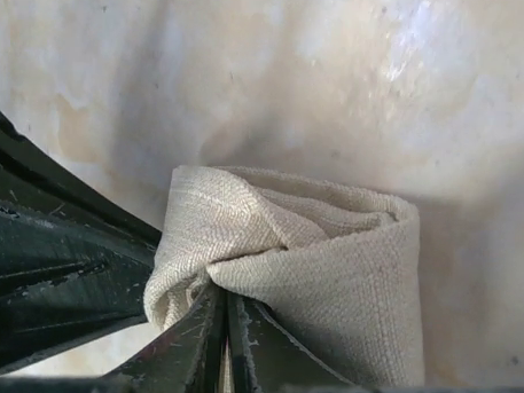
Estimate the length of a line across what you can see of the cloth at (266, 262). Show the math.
Real size: about 7.1 cm
Opposite edges: (163, 238), (417, 299)
Size in the image = sqrt((417 - 163)^2 + (299 - 238)^2) = 261 px
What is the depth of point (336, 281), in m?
0.112
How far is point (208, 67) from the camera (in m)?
0.157
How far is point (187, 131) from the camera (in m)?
0.168
